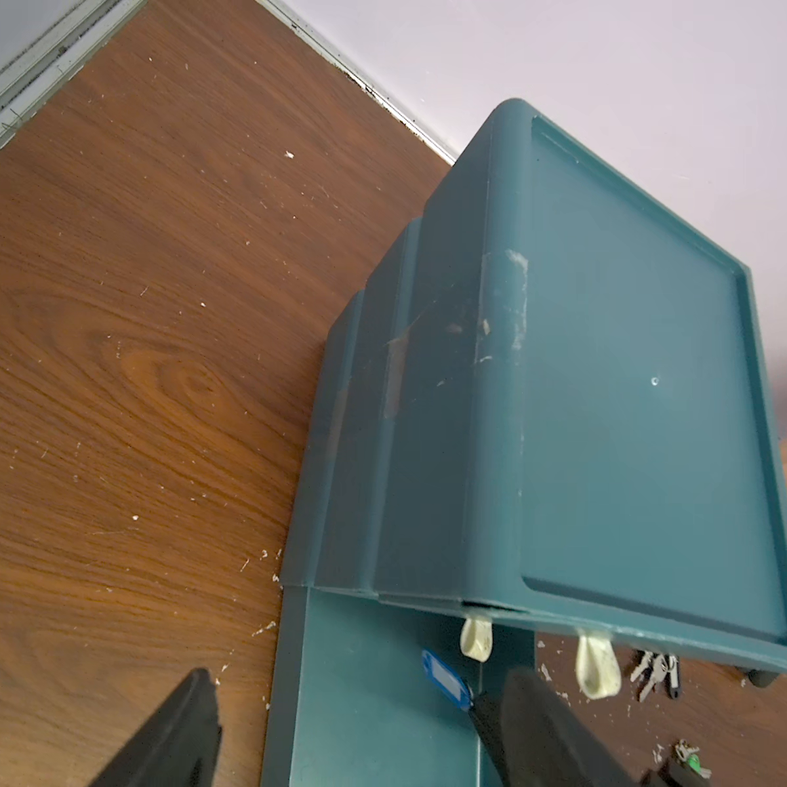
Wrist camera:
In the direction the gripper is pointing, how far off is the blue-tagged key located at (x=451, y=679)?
About 164 millimetres.
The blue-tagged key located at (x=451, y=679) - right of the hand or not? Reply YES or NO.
YES.
